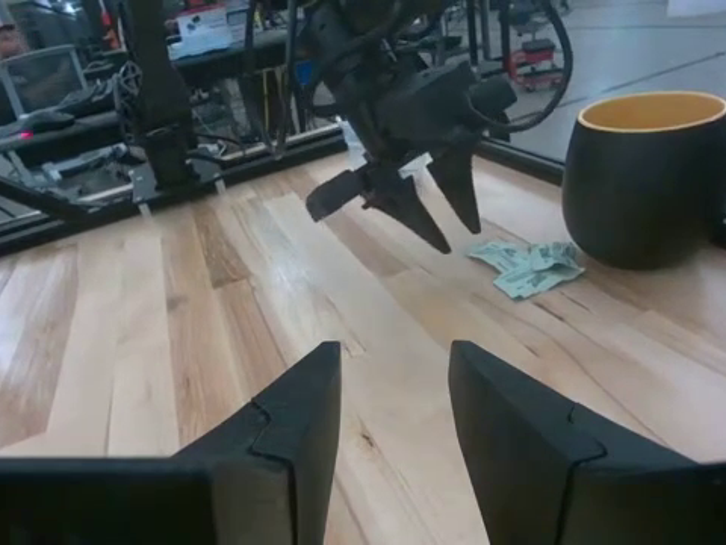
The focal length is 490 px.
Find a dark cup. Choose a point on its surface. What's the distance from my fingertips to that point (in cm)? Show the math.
Where the fingertips would meet: at (397, 358), depth ≈ 10.9 cm
Dark cup: at (648, 180), depth ≈ 30.4 cm
Ahead = object depth - fingertip depth = 30.4 - 10.9 = 19.5 cm
Right of the fingertips ≈ 17.6 cm
Down from the fingertips ≈ -7.7 cm
Straight-line distance = √(ahead² + right² + down²) = √(19.5² + 17.6² + (-7.7)²) = 27.4 cm
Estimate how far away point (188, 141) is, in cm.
68.4
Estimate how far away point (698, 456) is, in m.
0.23
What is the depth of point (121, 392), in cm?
35.3
